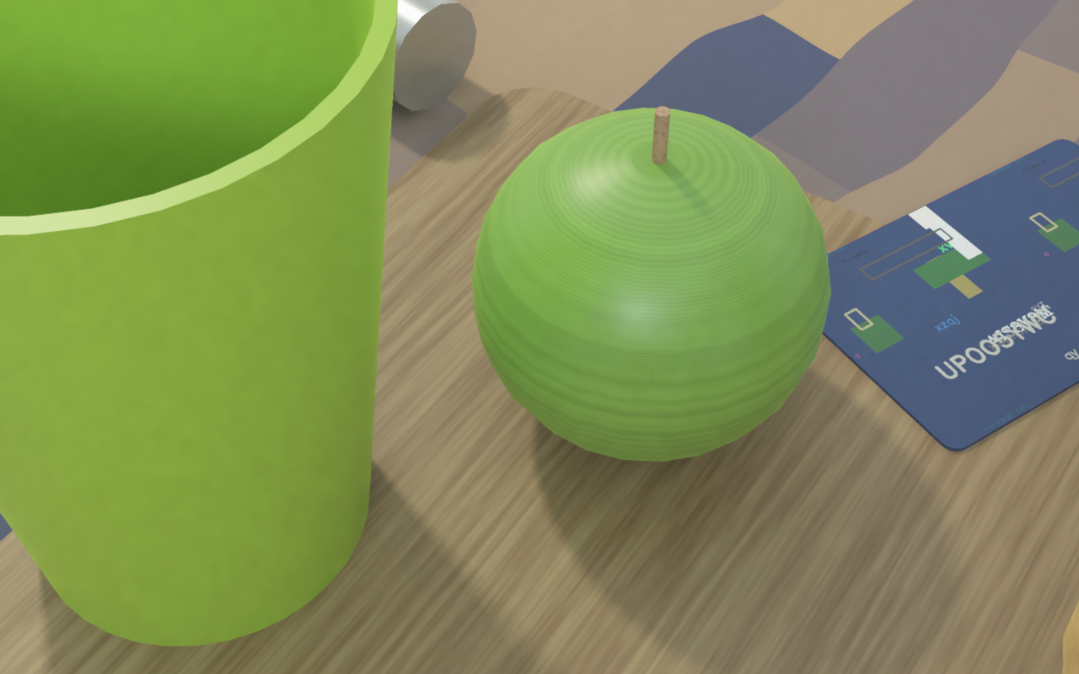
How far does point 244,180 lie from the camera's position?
6.87 inches

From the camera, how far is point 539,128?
1.141 ft

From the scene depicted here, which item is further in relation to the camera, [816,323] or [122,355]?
[816,323]

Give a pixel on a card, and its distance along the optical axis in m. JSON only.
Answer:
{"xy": [968, 299], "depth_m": 0.309}

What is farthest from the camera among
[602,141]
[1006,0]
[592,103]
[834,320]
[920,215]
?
[1006,0]

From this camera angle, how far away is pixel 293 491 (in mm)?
231

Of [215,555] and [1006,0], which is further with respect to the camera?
[1006,0]

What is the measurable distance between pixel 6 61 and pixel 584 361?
103 millimetres

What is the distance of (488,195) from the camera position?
1.089 ft

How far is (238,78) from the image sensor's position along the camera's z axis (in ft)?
0.81

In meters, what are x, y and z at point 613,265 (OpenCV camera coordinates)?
(0.012, -0.011, 0.242)

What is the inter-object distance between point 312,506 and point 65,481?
0.04m

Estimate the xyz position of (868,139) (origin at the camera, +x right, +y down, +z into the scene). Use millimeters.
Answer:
(75, -45, 346)

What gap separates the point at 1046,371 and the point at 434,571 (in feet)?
0.41

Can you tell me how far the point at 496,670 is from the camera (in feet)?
0.83

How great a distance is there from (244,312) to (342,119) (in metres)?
0.03

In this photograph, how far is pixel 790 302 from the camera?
249 millimetres

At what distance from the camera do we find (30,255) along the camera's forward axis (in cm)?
17.0
